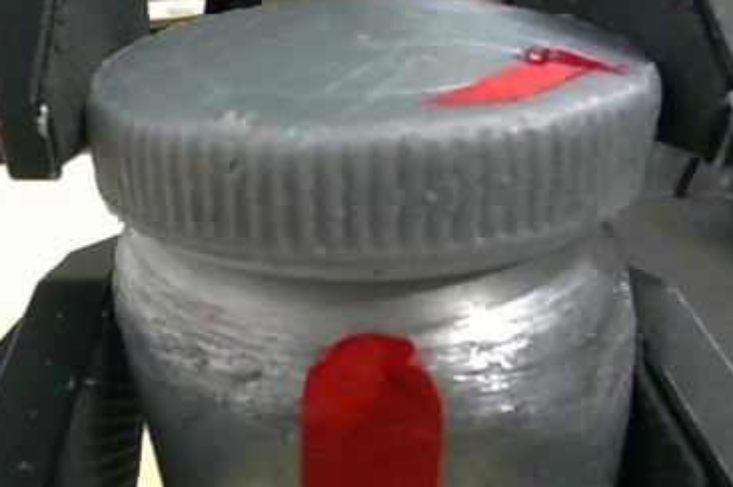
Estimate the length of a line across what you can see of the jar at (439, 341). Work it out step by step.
Physical size ≈ 4.3 cm
Edge pixels: (126, 341), (634, 341)
Size in the image = 634 - 126 = 508 px
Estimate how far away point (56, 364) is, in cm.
7.0
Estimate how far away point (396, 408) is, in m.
0.058
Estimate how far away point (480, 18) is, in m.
0.072
